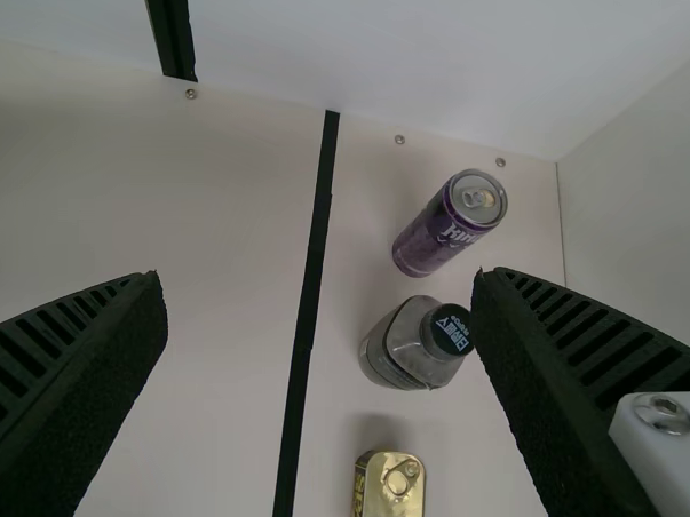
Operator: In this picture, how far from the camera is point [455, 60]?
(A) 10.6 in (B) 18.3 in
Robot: B
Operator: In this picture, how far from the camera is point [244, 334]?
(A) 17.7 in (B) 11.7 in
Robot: A
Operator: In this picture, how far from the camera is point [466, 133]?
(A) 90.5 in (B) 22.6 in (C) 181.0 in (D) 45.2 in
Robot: B
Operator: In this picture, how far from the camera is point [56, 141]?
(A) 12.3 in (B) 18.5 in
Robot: B
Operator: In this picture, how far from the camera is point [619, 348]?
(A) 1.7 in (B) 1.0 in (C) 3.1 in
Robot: C
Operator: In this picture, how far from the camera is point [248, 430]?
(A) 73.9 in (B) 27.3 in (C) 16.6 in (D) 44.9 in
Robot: C
